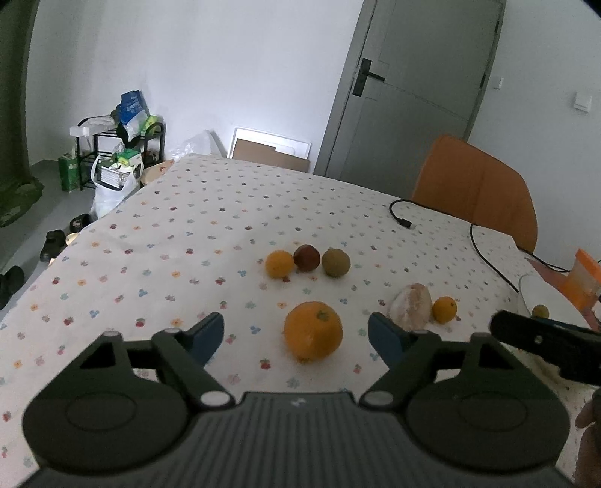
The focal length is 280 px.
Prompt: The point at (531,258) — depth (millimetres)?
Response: Roughly 510 millimetres

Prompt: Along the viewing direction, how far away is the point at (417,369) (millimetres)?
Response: Roughly 72 millimetres

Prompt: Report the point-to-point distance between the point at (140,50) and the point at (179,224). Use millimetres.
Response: Roughly 1841 millimetres

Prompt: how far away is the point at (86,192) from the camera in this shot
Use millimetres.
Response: Roughly 1562 millimetres

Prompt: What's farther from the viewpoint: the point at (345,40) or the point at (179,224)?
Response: The point at (345,40)

